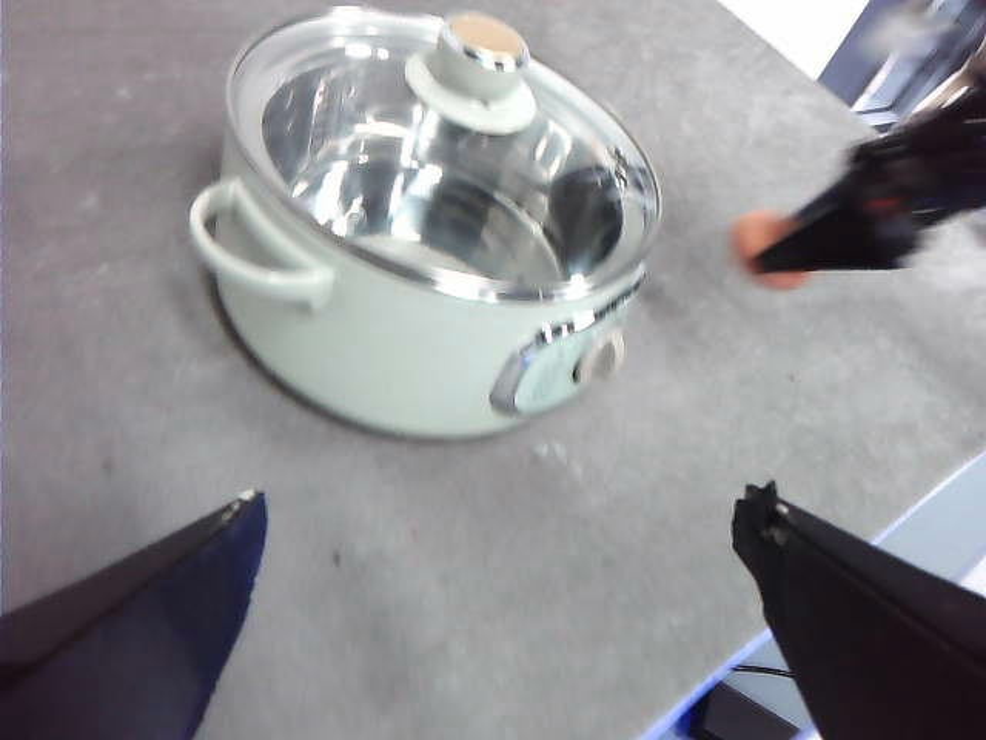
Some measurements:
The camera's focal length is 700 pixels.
To line the gripper up with the lid, it should move 3.5 cm left and 7.6 cm up.
To line the gripper up with the pot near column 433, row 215, it should move 4.7 cm left and 0.5 cm up.
The range from the camera to the pot is 47.0 cm.
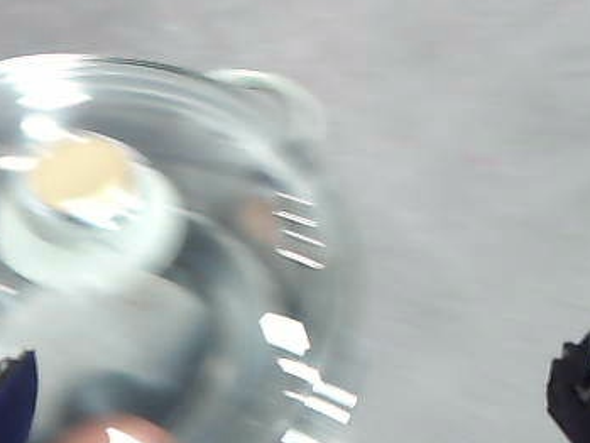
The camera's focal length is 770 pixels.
The range from the camera to the lid is 30.7 cm.
